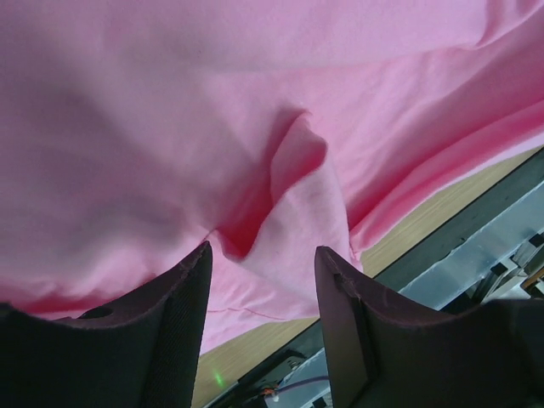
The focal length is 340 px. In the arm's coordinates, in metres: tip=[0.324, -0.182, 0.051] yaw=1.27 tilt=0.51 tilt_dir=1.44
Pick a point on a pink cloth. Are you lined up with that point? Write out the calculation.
Pink cloth: pixel (269, 129)
Going straight down, the gripper lands at: (256, 233)
Offset right in the picture ≈ 0.021 m
Offset up in the picture ≈ 0.034 m
Picture right, in the arm's axes = (cos(yaw), sin(yaw)) = (cos(1.27), sin(1.27)) = (0.296, 0.955)
Picture up, in the arm's axes = (-sin(yaw), cos(yaw)) = (-0.955, 0.296)
Move = offset right × picture right + offset up × picture up = 0.021 × (0.296, 0.955) + 0.034 × (-0.955, 0.296) = (-0.026, 0.030) m
New position = tip + move = (0.324, -0.182) + (-0.026, 0.030) = (0.298, -0.152) m
Distance to move = √((-0.026)² + 0.030²) = 0.040 m
Lined up (within 0.02 m)? 0.040 ≥ 0.02, so no
